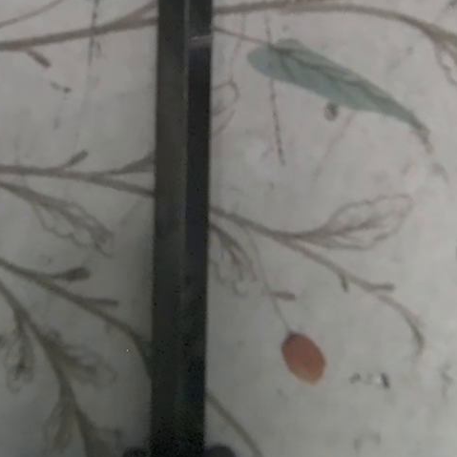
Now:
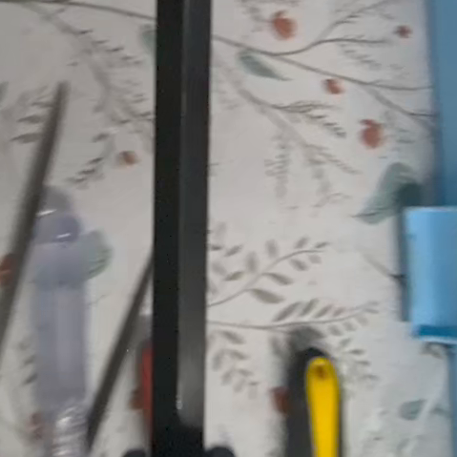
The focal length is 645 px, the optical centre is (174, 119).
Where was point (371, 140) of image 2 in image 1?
out of view
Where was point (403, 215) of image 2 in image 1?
out of view
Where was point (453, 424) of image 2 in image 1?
out of view
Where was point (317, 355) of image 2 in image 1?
out of view
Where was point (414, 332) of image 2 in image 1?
out of view
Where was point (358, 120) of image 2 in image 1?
out of view
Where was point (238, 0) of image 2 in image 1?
out of view
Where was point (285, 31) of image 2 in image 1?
out of view
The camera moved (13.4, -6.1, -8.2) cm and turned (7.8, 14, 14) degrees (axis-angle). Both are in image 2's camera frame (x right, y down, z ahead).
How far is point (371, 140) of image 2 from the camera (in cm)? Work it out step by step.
In image 1: out of view, so can't triangulate
Depth ≈ 26.6 cm
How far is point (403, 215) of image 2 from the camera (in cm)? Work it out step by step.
In image 1: out of view, so can't triangulate
Depth ≈ 26.5 cm
